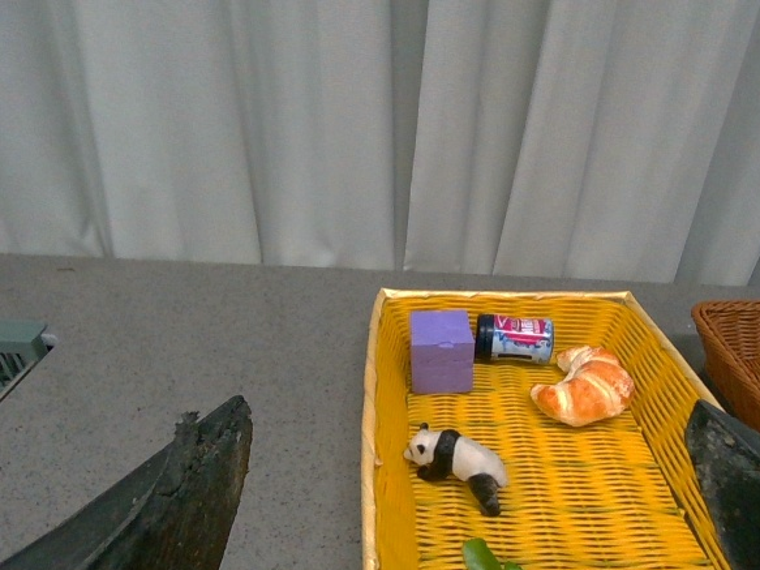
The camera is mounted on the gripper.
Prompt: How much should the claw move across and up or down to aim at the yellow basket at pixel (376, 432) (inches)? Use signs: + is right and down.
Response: [-1.6, 7.7]

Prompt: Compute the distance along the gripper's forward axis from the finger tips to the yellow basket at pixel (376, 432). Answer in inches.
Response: 8.4

